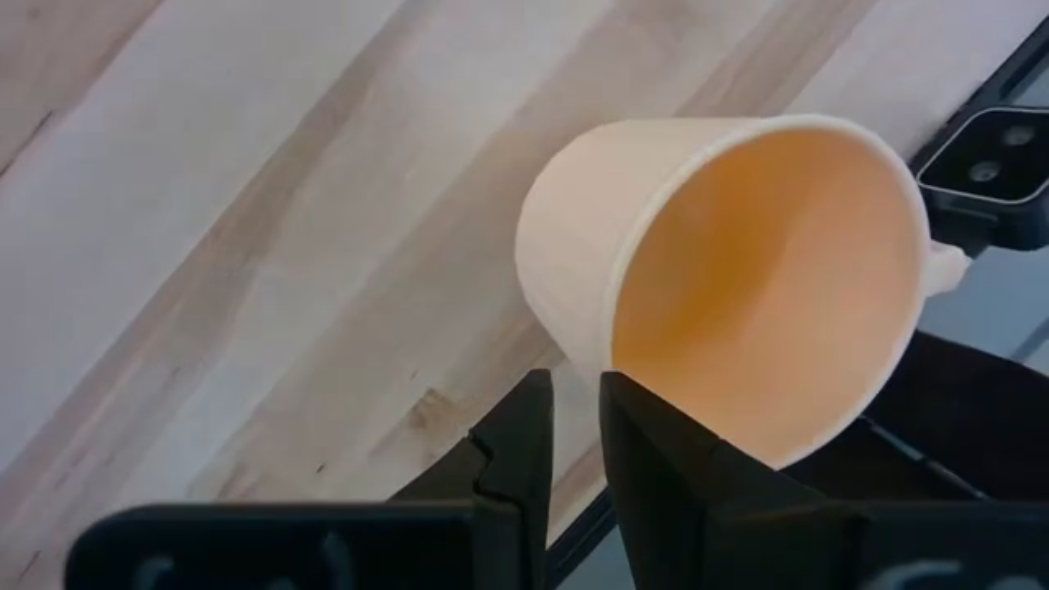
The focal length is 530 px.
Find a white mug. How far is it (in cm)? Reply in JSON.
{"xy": [733, 264], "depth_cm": 16.8}
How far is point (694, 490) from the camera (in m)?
0.06
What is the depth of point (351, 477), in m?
0.20
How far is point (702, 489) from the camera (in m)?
0.06
